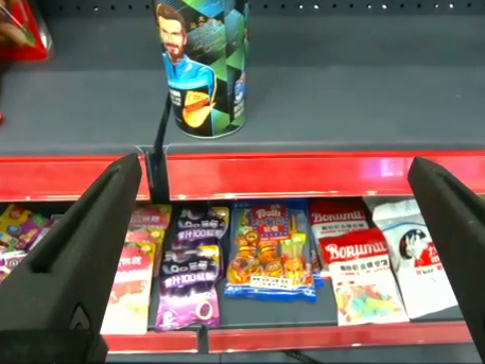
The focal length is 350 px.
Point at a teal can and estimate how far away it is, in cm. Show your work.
Location: (203, 55)
Endpoints: (163, 62), (245, 62)
Apparent size = 245 - 163 = 82 px
Physical size ≈ 6.4 cm
Depth = focal length × physical size / apparent size = 350 × 6.4 / 82 = 27.3 cm
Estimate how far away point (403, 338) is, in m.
0.63
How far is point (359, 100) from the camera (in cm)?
35.5
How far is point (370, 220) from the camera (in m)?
0.72
